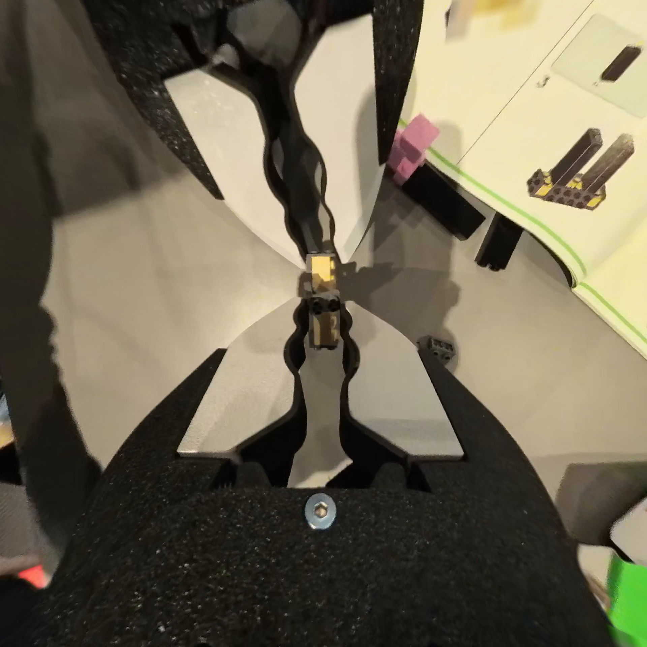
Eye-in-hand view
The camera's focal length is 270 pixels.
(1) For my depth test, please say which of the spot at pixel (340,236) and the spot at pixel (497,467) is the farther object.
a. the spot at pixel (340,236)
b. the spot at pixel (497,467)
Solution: a. the spot at pixel (340,236)
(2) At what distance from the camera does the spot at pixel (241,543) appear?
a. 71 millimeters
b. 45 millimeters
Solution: b. 45 millimeters
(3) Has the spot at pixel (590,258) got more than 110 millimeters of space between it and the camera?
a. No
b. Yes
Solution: b. Yes
